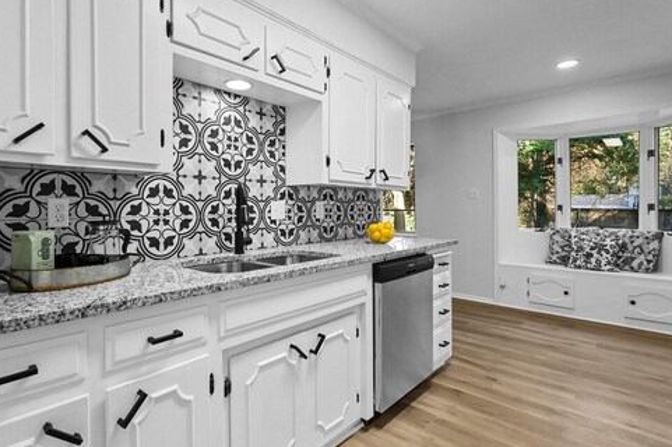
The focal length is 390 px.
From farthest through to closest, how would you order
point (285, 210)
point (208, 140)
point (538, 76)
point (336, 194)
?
1. point (538, 76)
2. point (336, 194)
3. point (285, 210)
4. point (208, 140)

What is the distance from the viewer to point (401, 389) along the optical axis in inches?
87.5

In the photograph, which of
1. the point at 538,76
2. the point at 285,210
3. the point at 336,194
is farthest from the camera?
the point at 538,76

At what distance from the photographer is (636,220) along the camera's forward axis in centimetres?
428

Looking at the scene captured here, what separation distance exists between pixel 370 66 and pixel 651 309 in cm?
349

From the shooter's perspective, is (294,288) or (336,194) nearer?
(294,288)

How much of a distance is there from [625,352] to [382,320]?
2499 mm

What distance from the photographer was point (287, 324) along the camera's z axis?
60.9 inches

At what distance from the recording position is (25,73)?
107cm

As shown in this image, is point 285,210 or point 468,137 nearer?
point 285,210

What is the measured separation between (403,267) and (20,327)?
1.74m

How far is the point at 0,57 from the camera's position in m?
1.02

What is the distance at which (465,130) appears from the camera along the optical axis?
4898mm

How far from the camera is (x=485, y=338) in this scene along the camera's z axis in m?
3.57

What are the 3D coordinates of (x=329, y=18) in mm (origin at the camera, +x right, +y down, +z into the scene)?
(-48, -1195, 2217)

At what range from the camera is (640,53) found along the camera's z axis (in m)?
3.34

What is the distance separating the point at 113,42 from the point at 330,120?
4.14 feet

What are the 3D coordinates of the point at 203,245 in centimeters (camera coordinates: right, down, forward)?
(-68, 11, 191)

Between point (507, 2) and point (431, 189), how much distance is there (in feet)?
9.61

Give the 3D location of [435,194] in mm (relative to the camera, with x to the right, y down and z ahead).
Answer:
(1275, -383, 5173)

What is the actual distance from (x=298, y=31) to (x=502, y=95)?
316 cm

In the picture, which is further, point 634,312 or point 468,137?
point 468,137

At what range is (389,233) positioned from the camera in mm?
2703
